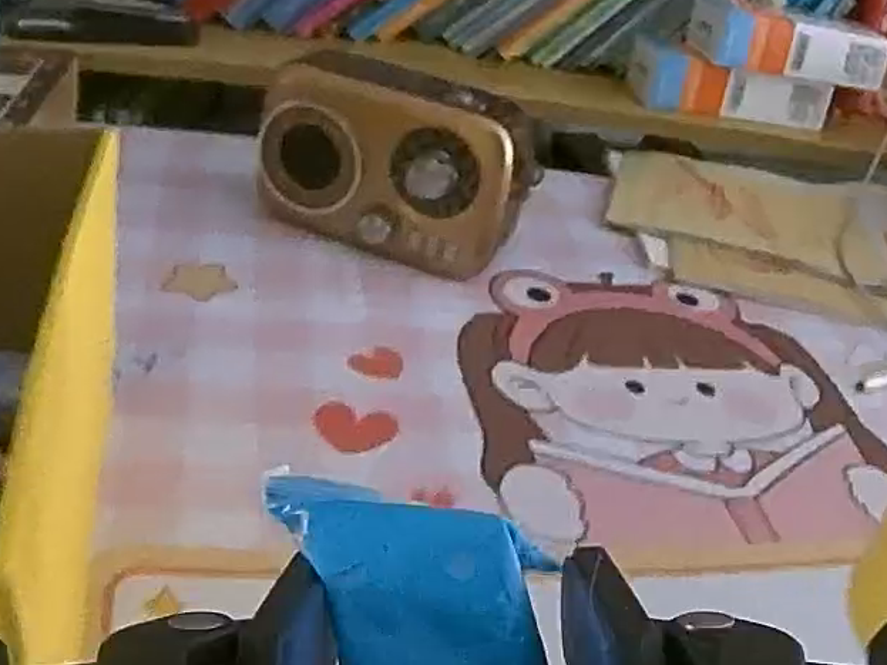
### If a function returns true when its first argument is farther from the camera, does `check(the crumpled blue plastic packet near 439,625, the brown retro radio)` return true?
no

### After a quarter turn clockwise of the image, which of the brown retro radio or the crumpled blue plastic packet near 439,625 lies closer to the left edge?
the crumpled blue plastic packet

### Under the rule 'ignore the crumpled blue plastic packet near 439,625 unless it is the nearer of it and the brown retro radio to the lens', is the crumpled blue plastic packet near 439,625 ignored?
no

